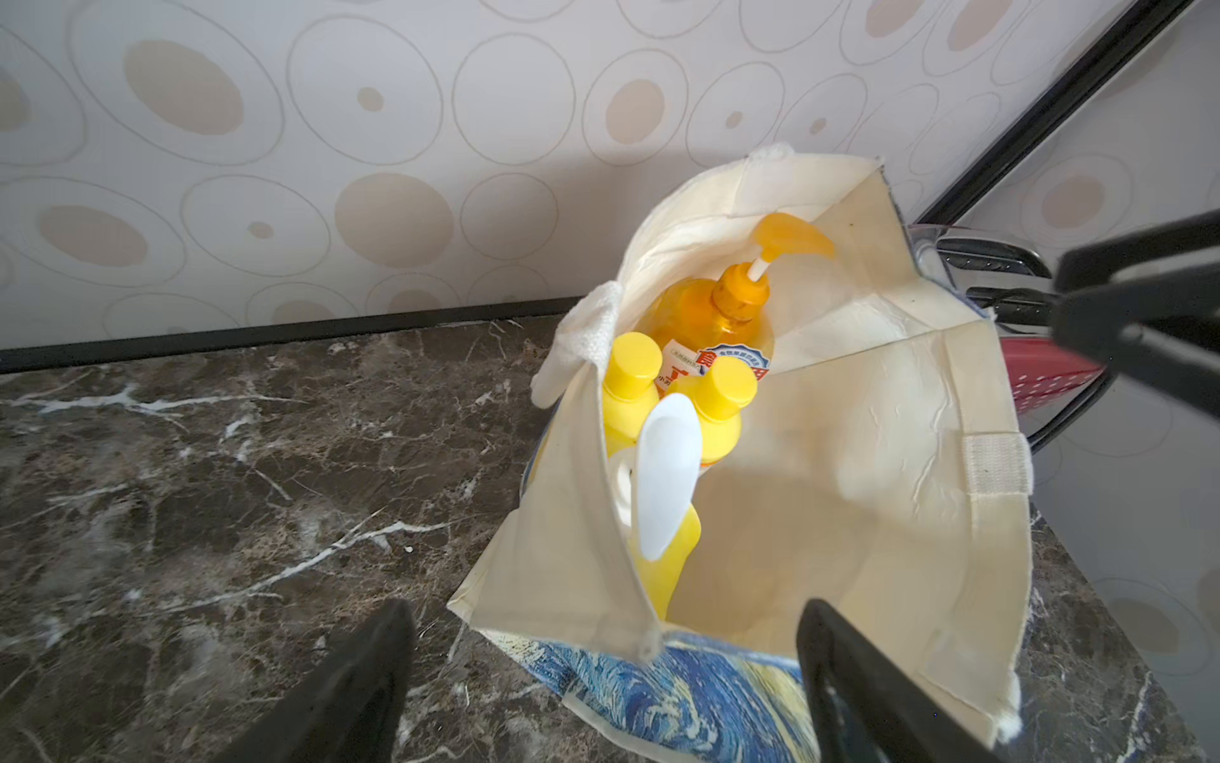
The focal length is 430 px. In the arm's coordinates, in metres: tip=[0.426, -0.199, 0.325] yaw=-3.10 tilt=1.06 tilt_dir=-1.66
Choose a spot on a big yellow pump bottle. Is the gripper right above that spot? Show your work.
Big yellow pump bottle: at (705, 322)
Going straight down, the gripper lands at: (570, 638)
Gap right in the image ≈ 0.099 m
Gap up in the image ≈ 0.189 m
Image right, in the arm's axes = (cos(yaw), sin(yaw)) = (cos(-3.10), sin(-3.10)) = (-0.999, -0.042)
Image up, in the arm's axes = (-sin(yaw), cos(yaw)) = (0.042, -0.999)
Move = gap right × image right + gap up × image up = 0.099 × (-0.999, -0.042) + 0.189 × (0.042, -0.999) = (-0.091, -0.193) m
Target = tip + move = (0.426, -0.199) + (-0.091, -0.193) = (0.335, -0.392) m
Distance to move = √((-0.091)² + (-0.193)²) = 0.213 m
Lined up (within 0.02 m)? 0.213 ≥ 0.02, so no
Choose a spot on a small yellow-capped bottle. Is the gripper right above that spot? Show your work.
Small yellow-capped bottle: at (629, 390)
Going straight down, the gripper lands at: (570, 638)
Gap right in the image ≈ 0.033 m
Gap up in the image ≈ 0.110 m
Image right, in the arm's axes = (cos(yaw), sin(yaw)) = (cos(-3.10), sin(-3.10)) = (-0.999, -0.042)
Image up, in the arm's axes = (-sin(yaw), cos(yaw)) = (0.042, -0.999)
Move = gap right × image right + gap up × image up = 0.033 × (-0.999, -0.042) + 0.110 × (0.042, -0.999) = (-0.028, -0.111) m
Target = tip + move = (0.426, -0.199) + (-0.028, -0.111) = (0.398, -0.310) m
Distance to move = √((-0.028)² + (-0.111)²) = 0.114 m
Lined up (within 0.02 m)? 0.114 ≥ 0.02, so no
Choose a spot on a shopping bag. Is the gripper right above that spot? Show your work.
Shopping bag: at (861, 504)
Going straight down, the gripper lands at: (570, 638)
Gap right in the image ≈ 0.249 m
Gap up in the image ≈ 0.097 m
Image right, in the arm's axes = (cos(yaw), sin(yaw)) = (cos(-3.10), sin(-3.10)) = (-0.999, -0.042)
Image up, in the arm's axes = (-sin(yaw), cos(yaw)) = (0.042, -0.999)
Move = gap right × image right + gap up × image up = 0.249 × (-0.999, -0.042) + 0.097 × (0.042, -0.999) = (-0.245, -0.107) m
Target = tip + move = (0.426, -0.199) + (-0.245, -0.107) = (0.181, -0.306) m
Distance to move = √((-0.245)² + (-0.107)²) = 0.267 m
Lined up (within 0.02 m)? 0.267 ≥ 0.02, so no
